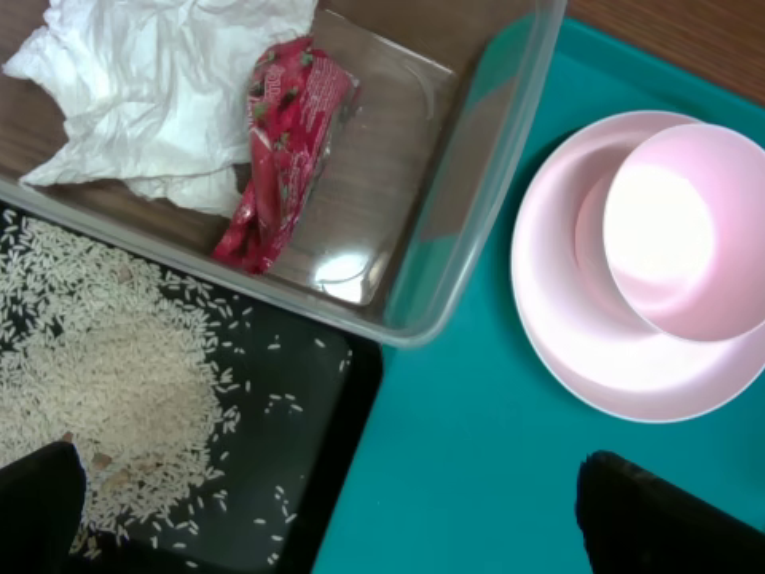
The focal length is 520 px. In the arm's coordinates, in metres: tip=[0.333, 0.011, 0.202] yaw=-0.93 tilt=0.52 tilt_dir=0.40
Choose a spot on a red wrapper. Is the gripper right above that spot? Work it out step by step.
Red wrapper: pixel (302, 86)
Where the gripper would land: (282, 361)
Gap right in the picture: about 0.006 m
Gap up in the picture: about 0.143 m
Picture right, in the arm's axes = (cos(yaw), sin(yaw)) = (cos(-0.93), sin(-0.93)) = (0.598, -0.802)
Picture up, in the arm's axes = (-sin(yaw), cos(yaw)) = (0.802, 0.598)
Move = gap right * picture right + gap up * picture up = 0.006 * (0.598, -0.802) + 0.143 * (0.802, 0.598) = (0.118, 0.081) m
New position = tip + move = (0.333, 0.011) + (0.118, 0.081) = (0.451, 0.092) m
Distance to move = sqrt(0.118^2 + 0.081^2) = 0.143 m
Lined up (within 0.02 m)? 0.143 >= 0.02, so no
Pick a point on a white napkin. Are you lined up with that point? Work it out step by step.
White napkin: pixel (142, 62)
Where the gripper would land: (282, 361)
Gap right in the picture: about -0.075 m
Gap up in the picture: about 0.153 m
Picture right, in the arm's axes = (cos(yaw), sin(yaw)) = (cos(-0.93), sin(-0.93)) = (0.598, -0.802)
Picture up, in the arm's axes = (-sin(yaw), cos(yaw)) = (0.802, 0.598)
Move = gap right * picture right + gap up * picture up = -0.075 * (0.598, -0.802) + 0.153 * (0.802, 0.598) = (0.078, 0.152) m
New position = tip + move = (0.333, 0.011) + (0.078, 0.152) = (0.411, 0.163) m
Distance to move = sqrt(0.078^2 + 0.152^2) = 0.171 m
Lined up (within 0.02 m)? 0.171 >= 0.02, so no
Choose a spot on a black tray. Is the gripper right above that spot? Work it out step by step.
Black tray: pixel (290, 452)
Where the gripper would land: (282, 361)
Gap right in the picture: about 0.006 m
Gap up in the picture: about -0.053 m
Picture right, in the arm's axes = (cos(yaw), sin(yaw)) = (cos(-0.93), sin(-0.93)) = (0.598, -0.802)
Picture up, in the arm's axes = (-sin(yaw), cos(yaw)) = (0.802, 0.598)
Move = gap right * picture right + gap up * picture up = 0.006 * (0.598, -0.802) + (-0.053) * (0.802, 0.598) = (-0.039, -0.037) m
New position = tip + move = (0.333, 0.011) + (-0.039, -0.037) = (0.294, -0.026) m
Distance to move = sqrt((-0.039)^2 + (-0.037)^2) = 0.054 m
Lined up (within 0.02 m)? 0.054 >= 0.02, so no
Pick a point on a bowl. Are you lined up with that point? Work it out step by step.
Bowl: pixel (702, 239)
Where the gripper would land: (282, 361)
Gap right in the picture: about 0.269 m
Gap up in the picture: about 0.079 m
Picture right, in the arm's axes = (cos(yaw), sin(yaw)) = (cos(-0.93), sin(-0.93)) = (0.598, -0.802)
Picture up, in the arm's axes = (-sin(yaw), cos(yaw)) = (0.802, 0.598)
Move = gap right * picture right + gap up * picture up = 0.269 * (0.598, -0.802) + 0.079 * (0.802, 0.598) = (0.224, -0.168) m
New position = tip + move = (0.333, 0.011) + (0.224, -0.168) = (0.557, -0.157) m
Distance to move = sqrt(0.224^2 + (-0.168)^2) = 0.280 m
Lined up (within 0.02 m)? 0.280 >= 0.02, so no
